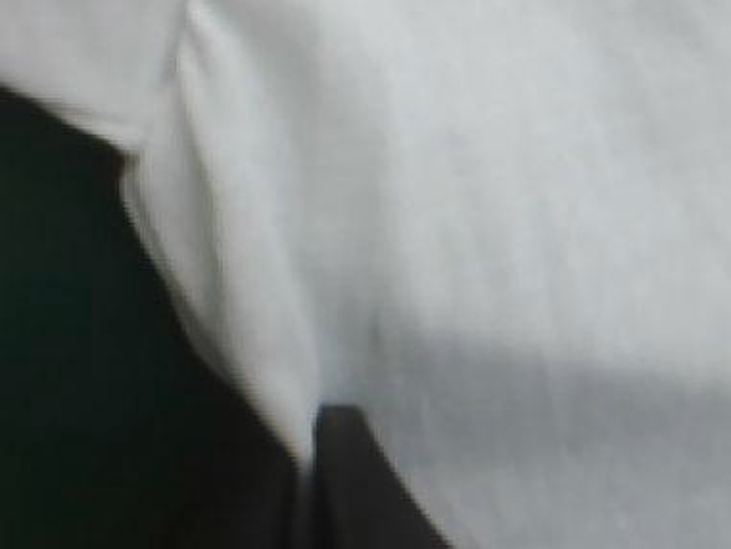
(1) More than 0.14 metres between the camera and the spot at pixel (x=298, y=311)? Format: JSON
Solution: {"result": false}
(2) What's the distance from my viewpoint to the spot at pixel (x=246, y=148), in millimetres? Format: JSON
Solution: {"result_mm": 107}
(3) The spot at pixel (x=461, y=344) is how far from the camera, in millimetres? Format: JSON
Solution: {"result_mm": 116}
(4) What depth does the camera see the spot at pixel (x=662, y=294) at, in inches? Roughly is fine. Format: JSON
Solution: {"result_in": 5}
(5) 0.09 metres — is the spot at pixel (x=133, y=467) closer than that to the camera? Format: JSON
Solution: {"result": false}
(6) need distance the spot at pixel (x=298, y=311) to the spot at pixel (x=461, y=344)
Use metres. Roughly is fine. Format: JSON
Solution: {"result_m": 0.02}
